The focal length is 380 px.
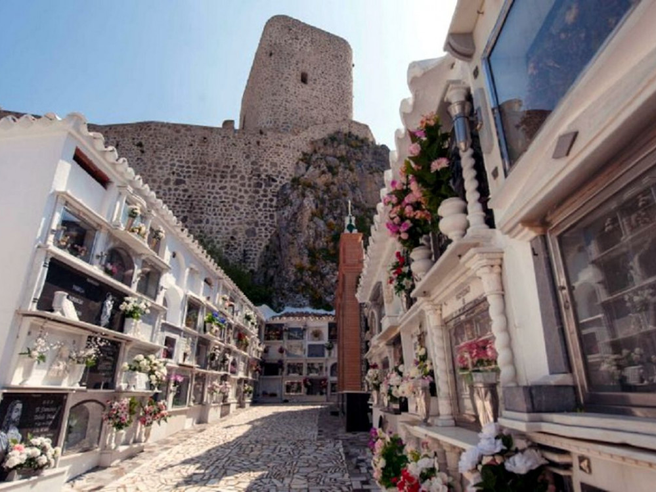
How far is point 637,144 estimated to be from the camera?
6.57 feet

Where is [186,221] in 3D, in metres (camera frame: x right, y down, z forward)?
(-11.99, -2.06, 32.15)

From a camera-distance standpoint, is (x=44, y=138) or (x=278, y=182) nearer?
(x=44, y=138)

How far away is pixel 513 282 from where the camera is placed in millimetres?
3376

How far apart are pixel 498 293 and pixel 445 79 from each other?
132 inches

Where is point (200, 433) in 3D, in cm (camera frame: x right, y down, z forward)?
(-460, 677, 1373)

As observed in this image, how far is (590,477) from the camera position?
226 cm

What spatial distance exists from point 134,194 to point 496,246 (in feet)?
30.3

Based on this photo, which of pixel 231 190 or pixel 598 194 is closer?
pixel 598 194

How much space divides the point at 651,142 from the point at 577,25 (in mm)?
1153

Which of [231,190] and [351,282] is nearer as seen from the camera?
[351,282]

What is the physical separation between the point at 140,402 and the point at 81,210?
5622 mm

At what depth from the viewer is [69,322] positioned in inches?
292

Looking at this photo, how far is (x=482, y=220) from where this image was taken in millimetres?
3918

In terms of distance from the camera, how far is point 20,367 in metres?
6.60

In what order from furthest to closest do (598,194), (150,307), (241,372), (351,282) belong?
(241,372) → (351,282) → (150,307) → (598,194)

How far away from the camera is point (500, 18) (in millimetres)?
3545

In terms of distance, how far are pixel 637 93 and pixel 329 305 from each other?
29899mm

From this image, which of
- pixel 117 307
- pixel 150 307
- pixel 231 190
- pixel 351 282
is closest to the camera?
pixel 117 307

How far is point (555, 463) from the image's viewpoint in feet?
8.36

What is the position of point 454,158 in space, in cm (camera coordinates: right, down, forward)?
(173, -120, 514)

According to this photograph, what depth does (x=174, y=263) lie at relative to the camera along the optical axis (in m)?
13.0

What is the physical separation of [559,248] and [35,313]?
7.92 m
